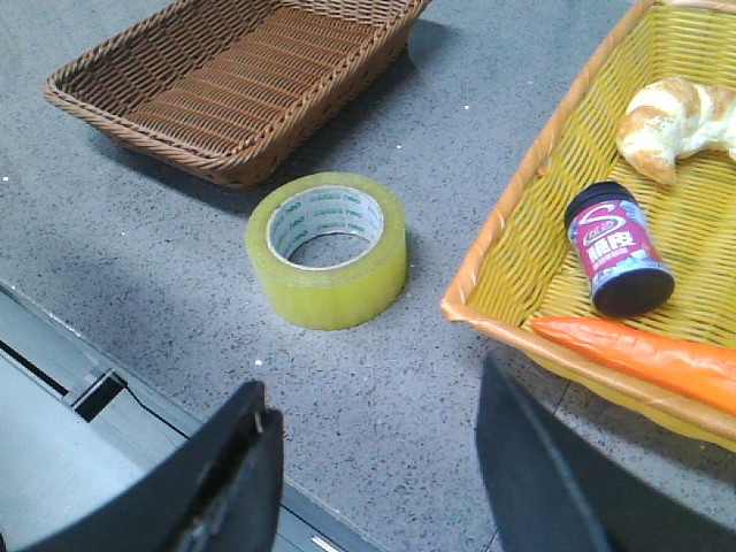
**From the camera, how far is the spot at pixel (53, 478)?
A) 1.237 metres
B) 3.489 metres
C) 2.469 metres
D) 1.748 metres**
A

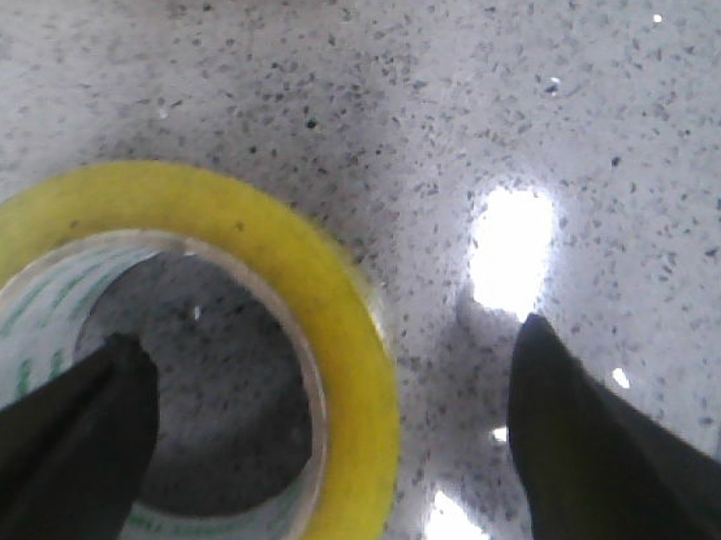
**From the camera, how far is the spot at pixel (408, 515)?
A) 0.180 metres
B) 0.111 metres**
A

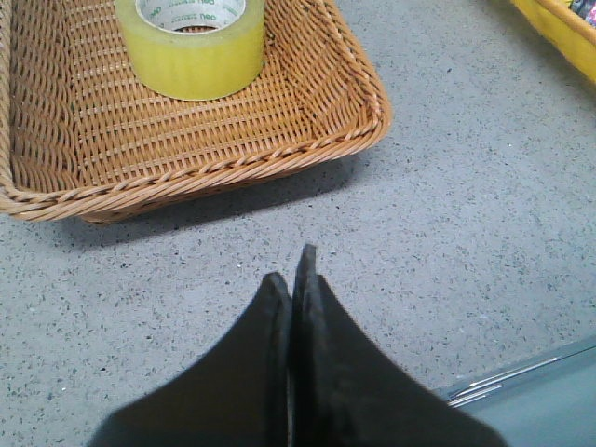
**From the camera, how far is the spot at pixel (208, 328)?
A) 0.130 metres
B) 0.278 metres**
B

